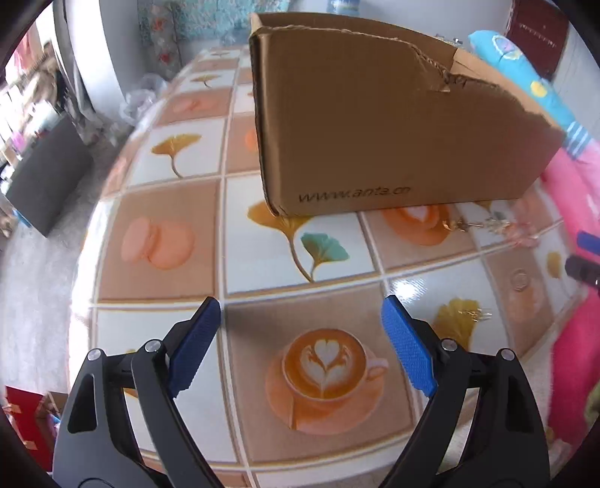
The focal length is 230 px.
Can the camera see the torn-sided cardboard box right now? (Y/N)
Y.

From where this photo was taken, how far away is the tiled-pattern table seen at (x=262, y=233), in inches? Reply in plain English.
The depth is 5.7 inches.

